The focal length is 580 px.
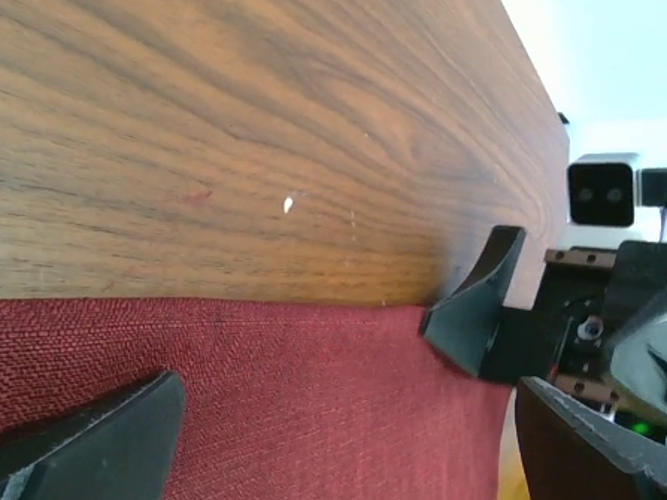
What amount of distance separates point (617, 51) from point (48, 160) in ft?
2.05

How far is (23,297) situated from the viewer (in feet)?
0.40

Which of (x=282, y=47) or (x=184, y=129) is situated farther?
(x=282, y=47)

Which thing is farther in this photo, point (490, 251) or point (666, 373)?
point (490, 251)

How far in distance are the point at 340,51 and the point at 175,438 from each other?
0.534 feet

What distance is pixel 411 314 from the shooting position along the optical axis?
0.29 metres

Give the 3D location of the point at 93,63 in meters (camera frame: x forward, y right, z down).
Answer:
(0.140, -0.054, -0.042)

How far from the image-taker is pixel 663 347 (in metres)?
0.26

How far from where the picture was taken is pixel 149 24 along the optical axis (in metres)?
0.15

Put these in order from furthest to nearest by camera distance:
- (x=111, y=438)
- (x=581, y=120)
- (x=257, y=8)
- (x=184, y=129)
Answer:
(x=581, y=120) → (x=257, y=8) → (x=184, y=129) → (x=111, y=438)

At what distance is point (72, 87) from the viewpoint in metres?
0.14

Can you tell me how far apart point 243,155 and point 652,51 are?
57.5 cm

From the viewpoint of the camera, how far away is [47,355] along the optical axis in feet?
0.40

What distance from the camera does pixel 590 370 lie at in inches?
12.51

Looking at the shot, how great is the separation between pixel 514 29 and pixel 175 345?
462 mm

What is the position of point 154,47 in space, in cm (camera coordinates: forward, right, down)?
(15.5, -4.5, -5.1)

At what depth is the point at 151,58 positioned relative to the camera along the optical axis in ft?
0.51

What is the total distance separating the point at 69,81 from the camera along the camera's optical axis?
134 mm

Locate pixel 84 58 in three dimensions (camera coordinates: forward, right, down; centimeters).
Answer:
(13.7, -5.6, -4.2)

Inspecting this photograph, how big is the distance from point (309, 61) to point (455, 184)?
17.2 centimetres

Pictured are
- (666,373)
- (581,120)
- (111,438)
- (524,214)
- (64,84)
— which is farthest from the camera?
(581,120)

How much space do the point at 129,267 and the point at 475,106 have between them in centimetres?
31.7
